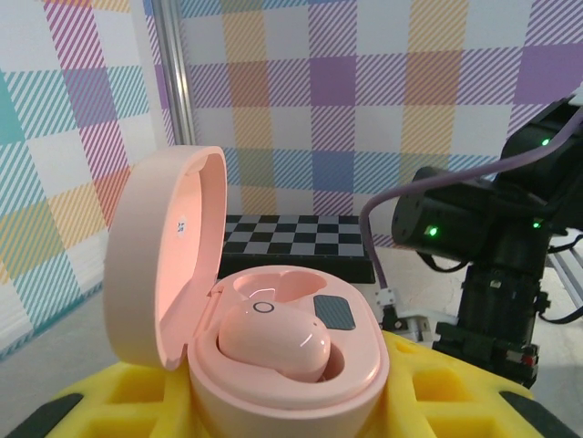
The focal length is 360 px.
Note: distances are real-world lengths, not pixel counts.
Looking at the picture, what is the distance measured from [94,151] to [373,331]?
65.1 centimetres

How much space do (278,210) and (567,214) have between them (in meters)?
0.61

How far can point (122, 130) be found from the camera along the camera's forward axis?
663 mm

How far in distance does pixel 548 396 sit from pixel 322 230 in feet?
1.31

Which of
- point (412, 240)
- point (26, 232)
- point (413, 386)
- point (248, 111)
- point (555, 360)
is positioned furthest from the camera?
point (248, 111)

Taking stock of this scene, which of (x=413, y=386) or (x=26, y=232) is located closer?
(x=413, y=386)

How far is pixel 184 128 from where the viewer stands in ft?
2.60

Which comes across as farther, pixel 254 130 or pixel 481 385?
pixel 254 130

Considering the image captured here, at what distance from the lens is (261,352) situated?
6.2cm

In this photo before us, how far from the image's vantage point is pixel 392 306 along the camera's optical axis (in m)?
0.33

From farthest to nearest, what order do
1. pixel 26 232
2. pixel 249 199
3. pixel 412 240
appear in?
1. pixel 249 199
2. pixel 26 232
3. pixel 412 240

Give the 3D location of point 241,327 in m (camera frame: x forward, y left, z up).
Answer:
(0.065, 0.008, -0.019)

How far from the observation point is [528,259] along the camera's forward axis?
281mm

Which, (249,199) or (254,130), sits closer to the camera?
(254,130)

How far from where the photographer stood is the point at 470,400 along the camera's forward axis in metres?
0.06

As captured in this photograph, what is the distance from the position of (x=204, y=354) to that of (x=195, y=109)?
2.637 ft

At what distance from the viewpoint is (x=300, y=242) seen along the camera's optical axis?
63.1 centimetres

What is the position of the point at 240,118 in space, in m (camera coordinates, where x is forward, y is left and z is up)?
(0.768, 0.098, 0.219)

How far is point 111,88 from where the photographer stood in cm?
62.9

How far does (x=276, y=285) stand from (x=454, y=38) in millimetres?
642

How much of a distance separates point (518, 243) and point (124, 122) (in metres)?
0.65

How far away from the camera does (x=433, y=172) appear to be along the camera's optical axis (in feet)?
0.93

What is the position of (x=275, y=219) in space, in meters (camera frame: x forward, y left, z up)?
(0.725, 0.022, 0.001)
